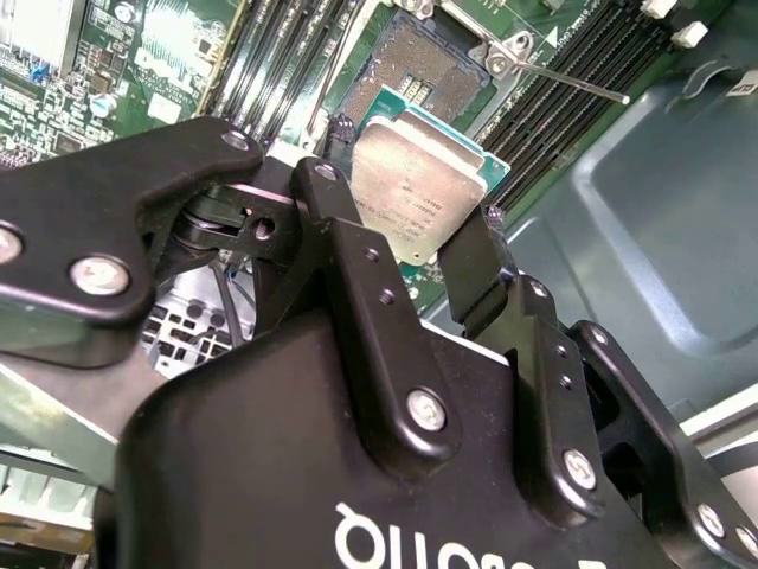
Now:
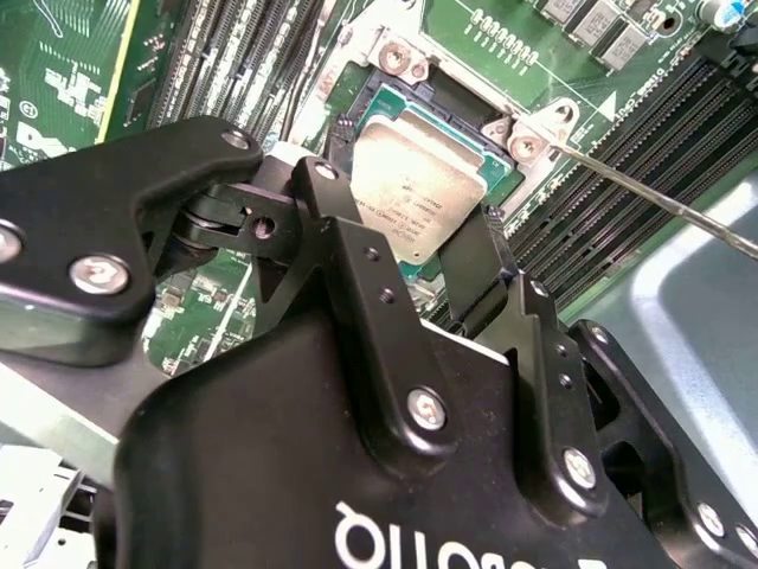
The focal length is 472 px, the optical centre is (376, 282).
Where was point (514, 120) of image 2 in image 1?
[490, 45]
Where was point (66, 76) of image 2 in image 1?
[179, 12]
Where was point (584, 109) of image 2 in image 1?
[536, 39]
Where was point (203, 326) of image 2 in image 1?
hidden
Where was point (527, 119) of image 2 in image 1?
[498, 44]
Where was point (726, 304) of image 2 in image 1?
[631, 172]
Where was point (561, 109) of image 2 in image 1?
[521, 39]
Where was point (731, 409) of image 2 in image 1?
[629, 232]
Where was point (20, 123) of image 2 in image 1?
[139, 49]
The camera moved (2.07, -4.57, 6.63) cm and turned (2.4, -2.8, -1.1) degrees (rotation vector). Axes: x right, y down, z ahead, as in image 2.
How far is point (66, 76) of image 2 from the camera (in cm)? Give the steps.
Same point in image 1: (179, 12)
Lens distortion: small
Corrected for the turn = (179, 12) rotated by (-2.4, 2.8, 1.1) degrees = (214, 39)
Parallax in x = 214 − 66 = 148 px
Pixels from centre = 214 − 376 = -162 px
Depth = (focal length × move right − pixels from centre × move ahead) / parallax = (472 × 2.07 − (-162) × 6.63) / 148 = (977.04 − (-1074.06)) / 148 = 2051.1 / 148 = 13.9 cm
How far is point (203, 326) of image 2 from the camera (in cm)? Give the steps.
Same point in image 1: hidden, so can't triangulate
Estimated depth ≈ 20.1 cm
